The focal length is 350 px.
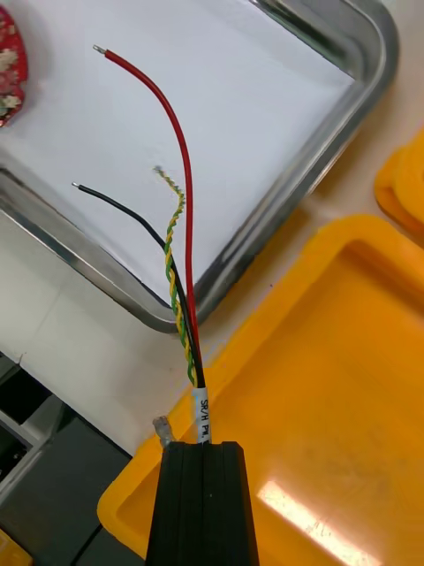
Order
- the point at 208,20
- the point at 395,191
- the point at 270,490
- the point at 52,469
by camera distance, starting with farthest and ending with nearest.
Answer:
1. the point at 52,469
2. the point at 270,490
3. the point at 208,20
4. the point at 395,191

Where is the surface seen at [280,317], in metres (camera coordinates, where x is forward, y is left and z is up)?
(0.215, -0.047, -0.022)

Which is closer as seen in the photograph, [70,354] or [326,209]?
[326,209]

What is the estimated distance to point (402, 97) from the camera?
23.8 centimetres

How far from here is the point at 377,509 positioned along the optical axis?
299 mm

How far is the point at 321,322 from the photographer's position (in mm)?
276

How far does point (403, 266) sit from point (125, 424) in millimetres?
273

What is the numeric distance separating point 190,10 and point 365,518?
17.09 inches

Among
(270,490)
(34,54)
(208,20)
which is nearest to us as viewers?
(208,20)

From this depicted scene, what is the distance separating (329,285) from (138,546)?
0.837ft

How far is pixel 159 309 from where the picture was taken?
0.913 ft

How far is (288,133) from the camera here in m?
0.252

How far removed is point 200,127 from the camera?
26.3 cm

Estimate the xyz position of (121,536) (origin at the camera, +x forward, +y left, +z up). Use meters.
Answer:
(0.272, 0.066, -0.200)

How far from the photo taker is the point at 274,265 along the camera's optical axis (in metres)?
0.276

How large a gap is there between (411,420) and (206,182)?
0.824ft

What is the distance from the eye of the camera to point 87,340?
322 millimetres

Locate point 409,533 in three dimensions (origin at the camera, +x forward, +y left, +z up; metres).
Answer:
(0.298, -0.177, -0.217)

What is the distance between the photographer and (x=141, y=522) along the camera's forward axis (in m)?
0.283

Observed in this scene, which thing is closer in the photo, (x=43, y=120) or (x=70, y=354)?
(x=43, y=120)

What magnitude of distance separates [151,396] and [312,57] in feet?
0.984

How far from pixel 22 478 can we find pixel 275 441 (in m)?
0.450
